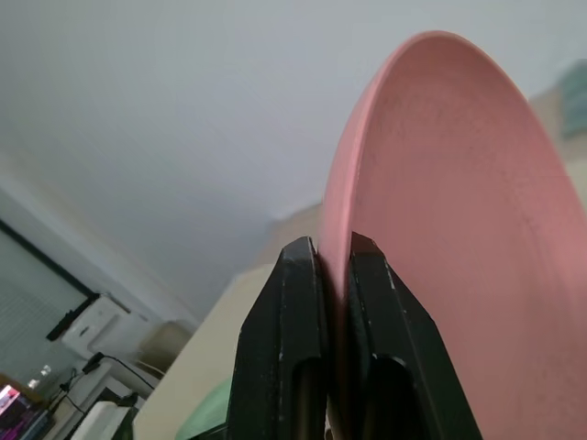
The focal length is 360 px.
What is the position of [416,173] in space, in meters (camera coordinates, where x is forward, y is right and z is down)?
(0.144, 0.051, -0.018)

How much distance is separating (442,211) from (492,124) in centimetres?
6.1

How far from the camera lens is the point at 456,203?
16.3 cm

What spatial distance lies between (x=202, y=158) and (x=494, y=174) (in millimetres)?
845

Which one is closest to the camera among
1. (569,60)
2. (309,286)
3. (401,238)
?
(309,286)

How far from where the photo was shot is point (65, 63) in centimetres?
92.2

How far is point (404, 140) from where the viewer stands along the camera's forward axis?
0.14 m

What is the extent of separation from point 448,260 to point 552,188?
0.09m

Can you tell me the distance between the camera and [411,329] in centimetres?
6.3

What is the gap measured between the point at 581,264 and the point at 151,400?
2.527 feet

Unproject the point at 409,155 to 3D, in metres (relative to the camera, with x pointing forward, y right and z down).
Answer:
(0.140, 0.047, -0.025)

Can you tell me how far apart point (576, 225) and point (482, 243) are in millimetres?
60

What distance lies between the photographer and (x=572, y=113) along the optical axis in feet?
1.38

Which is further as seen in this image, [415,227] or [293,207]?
[293,207]

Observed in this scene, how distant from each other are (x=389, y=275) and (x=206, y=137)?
0.88 metres

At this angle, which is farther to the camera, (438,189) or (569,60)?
(569,60)

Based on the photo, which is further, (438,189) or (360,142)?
(438,189)

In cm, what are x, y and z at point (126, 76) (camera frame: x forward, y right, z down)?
(86.5, -39.2, -34.5)

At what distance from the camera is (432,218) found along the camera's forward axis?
0.482 ft

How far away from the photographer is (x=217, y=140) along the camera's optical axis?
879mm

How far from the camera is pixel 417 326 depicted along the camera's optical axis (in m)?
0.06

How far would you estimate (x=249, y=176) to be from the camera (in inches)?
36.19

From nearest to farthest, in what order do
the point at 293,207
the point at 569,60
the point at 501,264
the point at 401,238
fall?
the point at 401,238 < the point at 501,264 < the point at 569,60 < the point at 293,207
